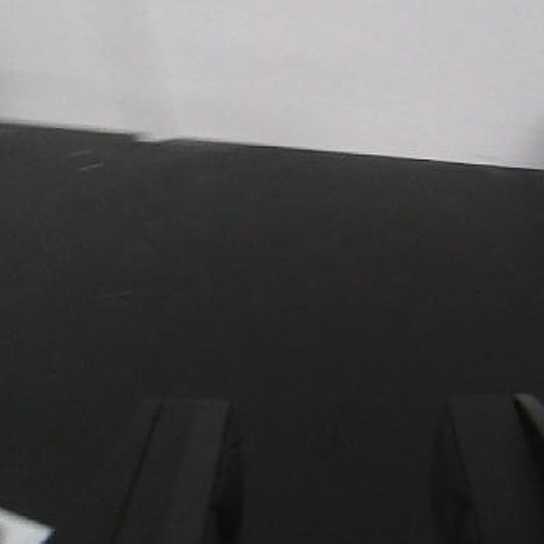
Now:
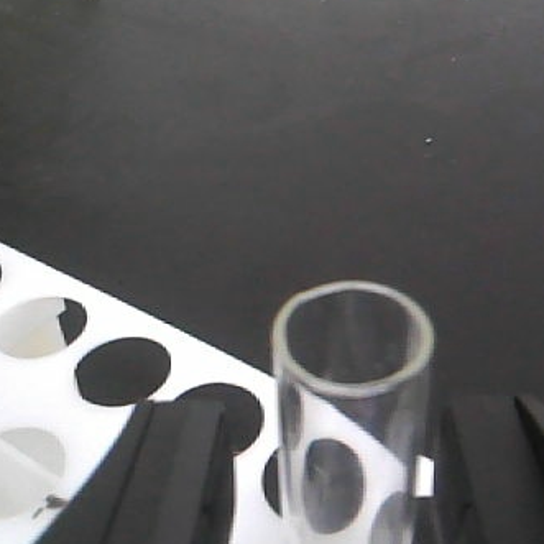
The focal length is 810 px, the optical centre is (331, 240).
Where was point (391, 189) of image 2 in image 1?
[85, 342]
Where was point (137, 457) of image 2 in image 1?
on the gripper
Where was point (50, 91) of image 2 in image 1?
out of view
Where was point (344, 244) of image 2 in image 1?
[44, 391]
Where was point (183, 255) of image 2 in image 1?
out of view
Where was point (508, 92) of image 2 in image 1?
[184, 248]
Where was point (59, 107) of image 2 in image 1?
out of view
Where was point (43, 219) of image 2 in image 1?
out of view
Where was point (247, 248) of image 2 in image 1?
out of view
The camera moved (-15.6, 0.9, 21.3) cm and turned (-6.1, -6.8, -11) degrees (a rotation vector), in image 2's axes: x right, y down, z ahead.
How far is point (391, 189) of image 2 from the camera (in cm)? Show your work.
Same point in image 1: (85, 342)
Lens distortion: small
With the camera's turn undone = (85, 342) rotated by (6.1, 6.8, 11) degrees = (181, 216)
Shift in x = 181 - 391 = -210 px
Pixels from centre = 181 - 331 = -150 px
Depth = (focal length * move right - pixels from centre * move ahead) / shift = (810 * (-15.6) - (-150) * 21.3) / (-210) = (-12636 - (-3195)) / (-210) = -9441 / (-210) = 45.0 cm
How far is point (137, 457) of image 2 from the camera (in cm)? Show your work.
Same point in image 1: it moves with the camera, so can't triangulate
Depth: about 9.7 cm
